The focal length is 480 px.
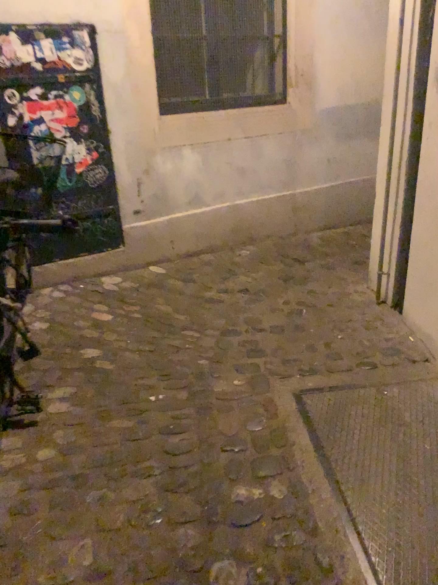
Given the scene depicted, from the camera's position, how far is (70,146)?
275cm

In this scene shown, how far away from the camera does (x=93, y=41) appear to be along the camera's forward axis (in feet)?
8.73

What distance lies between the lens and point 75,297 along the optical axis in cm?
281

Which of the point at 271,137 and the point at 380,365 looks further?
the point at 271,137

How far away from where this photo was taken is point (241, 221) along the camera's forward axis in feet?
11.7

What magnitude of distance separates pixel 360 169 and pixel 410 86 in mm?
2045

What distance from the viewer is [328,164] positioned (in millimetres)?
3877

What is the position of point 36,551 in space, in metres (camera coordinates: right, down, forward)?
(-0.52, 0.76, 1.38)

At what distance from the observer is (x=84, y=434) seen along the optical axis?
1.81m

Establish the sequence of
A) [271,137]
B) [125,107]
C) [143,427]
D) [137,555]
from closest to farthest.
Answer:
[137,555] < [143,427] < [125,107] < [271,137]

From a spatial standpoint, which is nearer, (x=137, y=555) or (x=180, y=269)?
(x=137, y=555)

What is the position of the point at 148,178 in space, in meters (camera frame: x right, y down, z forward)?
(-0.45, -0.69, 3.08)

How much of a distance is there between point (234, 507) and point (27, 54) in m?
2.37

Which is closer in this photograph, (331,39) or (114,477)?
(114,477)

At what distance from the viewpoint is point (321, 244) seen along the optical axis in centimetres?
366

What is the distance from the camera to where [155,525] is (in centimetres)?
146

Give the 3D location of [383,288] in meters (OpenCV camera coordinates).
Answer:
(0.87, 0.01, 2.52)

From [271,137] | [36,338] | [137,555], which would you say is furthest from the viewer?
[271,137]

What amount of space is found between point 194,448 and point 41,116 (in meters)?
1.95

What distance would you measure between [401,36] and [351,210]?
217 centimetres

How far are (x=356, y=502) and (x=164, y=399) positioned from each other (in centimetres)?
84

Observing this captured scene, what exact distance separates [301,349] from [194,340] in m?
0.53

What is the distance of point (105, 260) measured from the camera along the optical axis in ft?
10.1
